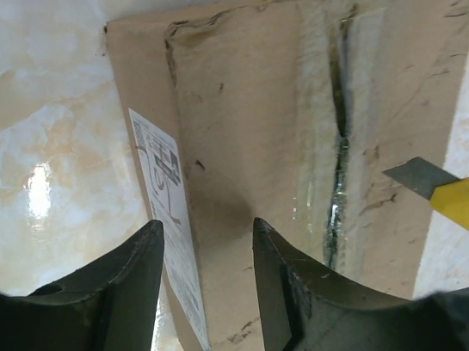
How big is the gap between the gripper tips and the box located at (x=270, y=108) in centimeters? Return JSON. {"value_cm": 5.8}
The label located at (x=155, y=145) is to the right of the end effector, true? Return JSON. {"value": false}
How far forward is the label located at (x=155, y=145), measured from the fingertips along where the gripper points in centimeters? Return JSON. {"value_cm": 3.0}
